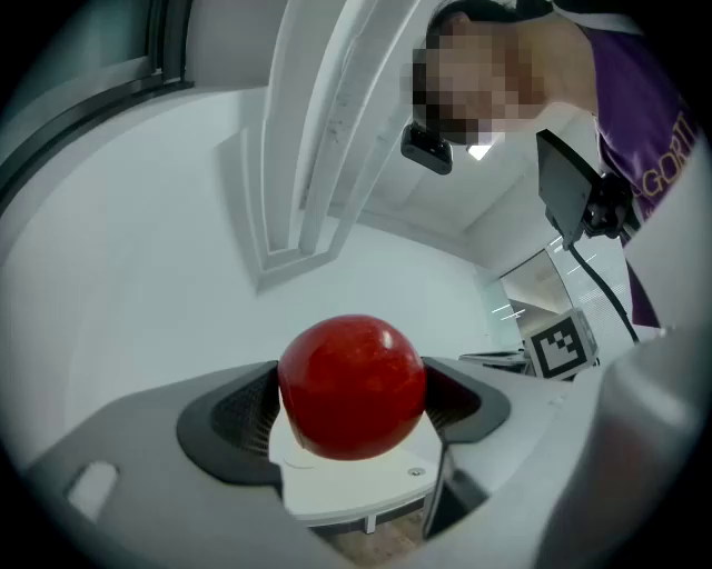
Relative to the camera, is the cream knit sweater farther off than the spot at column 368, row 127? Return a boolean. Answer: I can't spot any cream knit sweater.
how much deeper in the frame is the spot at column 248, row 238 than the apple near column 352, row 385
Reply in plain English. Answer: Roughly 63.6 cm farther from the camera.
quick q: the spot at column 336, row 238 under 50 cm from the cam? Return a boolean. Answer: false
